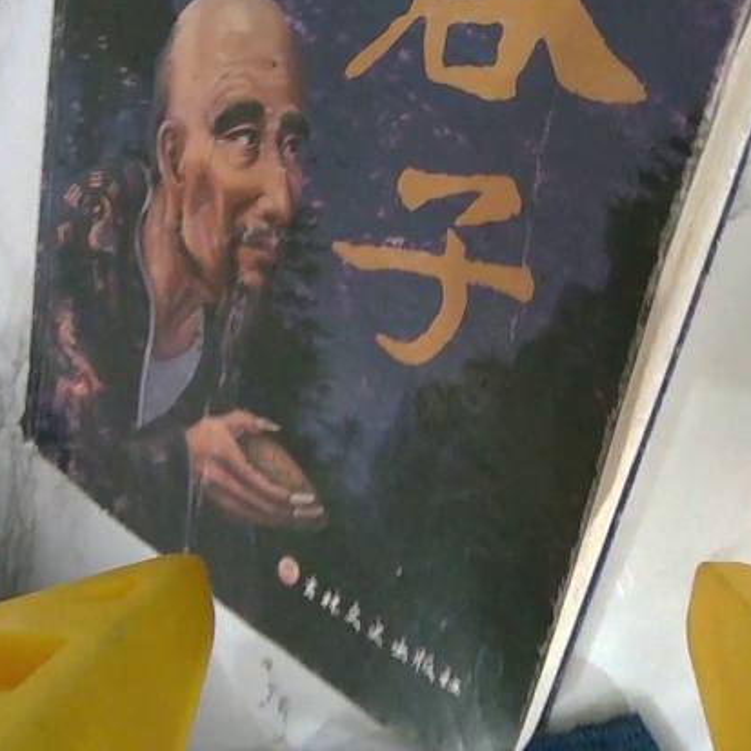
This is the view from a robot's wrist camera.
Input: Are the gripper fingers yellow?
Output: Yes, they're yellow.
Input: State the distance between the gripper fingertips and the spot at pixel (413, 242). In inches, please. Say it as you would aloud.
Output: two inches
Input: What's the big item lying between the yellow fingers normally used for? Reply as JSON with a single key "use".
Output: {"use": "reading"}
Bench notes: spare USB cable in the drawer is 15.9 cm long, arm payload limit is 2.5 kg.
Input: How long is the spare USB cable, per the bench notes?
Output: 15.9 cm
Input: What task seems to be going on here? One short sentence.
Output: The gripper seems to be reaching to pick up a book.
